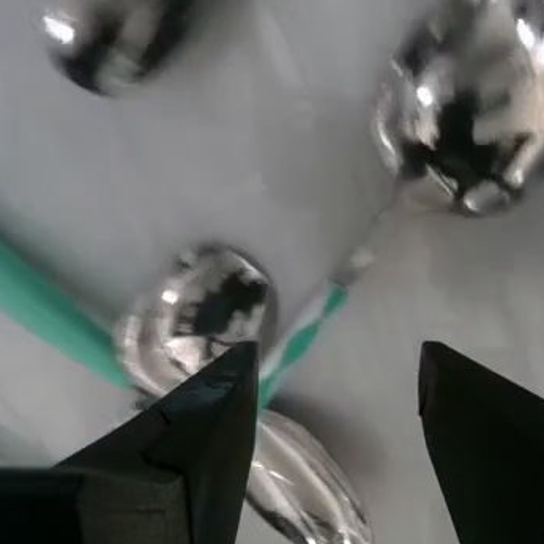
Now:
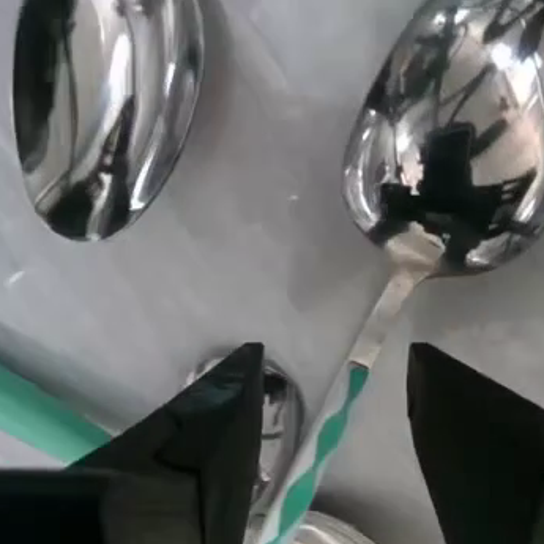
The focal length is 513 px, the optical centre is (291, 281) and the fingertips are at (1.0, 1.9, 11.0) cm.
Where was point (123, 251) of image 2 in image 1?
[126, 118]
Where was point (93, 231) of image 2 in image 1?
[107, 86]
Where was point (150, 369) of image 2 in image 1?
[133, 252]
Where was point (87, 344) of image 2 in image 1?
[74, 218]
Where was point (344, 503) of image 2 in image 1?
[298, 406]
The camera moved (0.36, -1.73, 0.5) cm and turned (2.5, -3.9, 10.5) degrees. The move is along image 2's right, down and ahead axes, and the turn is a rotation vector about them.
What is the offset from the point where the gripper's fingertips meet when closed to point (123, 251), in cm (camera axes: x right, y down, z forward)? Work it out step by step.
In image 1: (126, 118)
Lens distortion: small
Without the rotation = (126, 118) rotated by (-2.5, 3.9, -10.5) degrees = (141, 174)
Disparity in y = 174 − 251 = -77 px
Pixels from centre = 174 − 281 = -107 px
Depth = (focal length × move down − pixels from centre × move ahead) ÷ disparity = (513 × (-1.73) − (-107) × 0.5) ÷ (-77) = (-887.49 − (-53.5)) ÷ (-77) = -833.99 ÷ (-77) = 10.8 cm
Right of the camera = (x − centre x) × depth ÷ focal length = (123 − 291) × 10.8 ÷ 513 = -3.5 cm
Down from the camera = (y − centre y) × depth ÷ focal length = (251 − 281) × 10.8 ÷ 513 = -0.6 cm
Offset = (right, down, depth) − fingertips = (-3.5, -0.6, 10.8) − (1.0, 1.9, 11.0) = (-4.5, -2.5, -0.2) cm
Between the fingers? no
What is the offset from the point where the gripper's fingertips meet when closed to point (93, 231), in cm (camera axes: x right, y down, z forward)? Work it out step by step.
In image 1: (107, 86)
Lens distortion: small
Without the rotation = (107, 86) rotated by (-2.5, 3.9, -10.5) degrees = (119, 147)
Disparity in y = 147 − 231 = -84 px
Pixels from centre = 147 − 281 = -134 px
Depth = (focal length × move down − pixels from centre × move ahead) ÷ disparity = (513 × (-1.73) − (-134) × 0.5) ÷ (-84) = (-887.49 − (-67)) ÷ (-84) = -820.49 ÷ (-84) = 9.8 cm
Right of the camera = (x − centre x) × depth ÷ focal length = (93 − 291) × 9.8 ÷ 513 = -3.8 cm
Down from the camera = (y − centre y) × depth ÷ focal length = (231 − 281) × 9.8 ÷ 513 = -1.0 cm
Offset = (right, down, depth) − fingertips = (-3.8, -1.0, 9.8) − (1.0, 1.9, 11.0) = (-4.8, -2.9, -1.2) cm
Between the fingers? no
